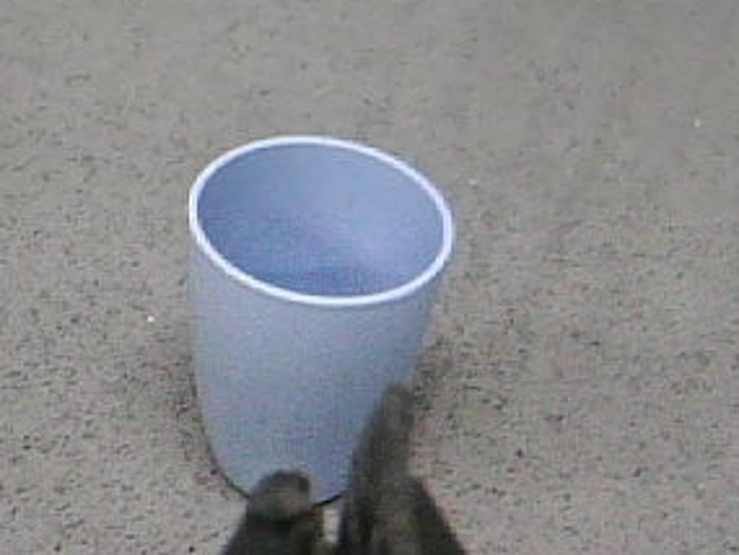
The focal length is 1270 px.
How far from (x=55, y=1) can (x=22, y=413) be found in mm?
285

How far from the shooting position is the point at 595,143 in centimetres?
61.4

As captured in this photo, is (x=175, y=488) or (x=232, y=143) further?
(x=232, y=143)

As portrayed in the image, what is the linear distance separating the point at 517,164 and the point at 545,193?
24mm

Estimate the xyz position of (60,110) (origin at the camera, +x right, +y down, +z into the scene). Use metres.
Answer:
(-0.140, -0.076, 0.577)

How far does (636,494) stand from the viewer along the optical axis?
447 millimetres

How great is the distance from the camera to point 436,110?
61.7 centimetres

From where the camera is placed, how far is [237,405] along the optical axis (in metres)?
0.385

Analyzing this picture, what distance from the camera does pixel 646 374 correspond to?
49.4 cm

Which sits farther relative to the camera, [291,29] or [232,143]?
[291,29]

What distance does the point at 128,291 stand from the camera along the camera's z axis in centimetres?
49.0

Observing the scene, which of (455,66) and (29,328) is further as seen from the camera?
(455,66)

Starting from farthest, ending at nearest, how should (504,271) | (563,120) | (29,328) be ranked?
1. (563,120)
2. (504,271)
3. (29,328)

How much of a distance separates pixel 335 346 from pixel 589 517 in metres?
0.134

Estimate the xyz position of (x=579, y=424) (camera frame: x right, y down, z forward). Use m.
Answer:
(0.077, 0.054, 0.470)

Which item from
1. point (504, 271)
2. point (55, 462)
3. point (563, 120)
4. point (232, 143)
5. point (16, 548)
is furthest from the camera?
point (563, 120)

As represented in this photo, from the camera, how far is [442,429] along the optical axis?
45.9cm

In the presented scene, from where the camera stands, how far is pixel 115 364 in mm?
461

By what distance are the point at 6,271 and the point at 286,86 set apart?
0.183 m

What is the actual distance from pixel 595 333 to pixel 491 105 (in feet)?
0.536

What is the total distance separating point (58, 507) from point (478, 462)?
0.473 ft

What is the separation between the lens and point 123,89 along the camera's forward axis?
0.596 meters

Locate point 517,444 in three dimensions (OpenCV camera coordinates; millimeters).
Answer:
(53, 60, 457)
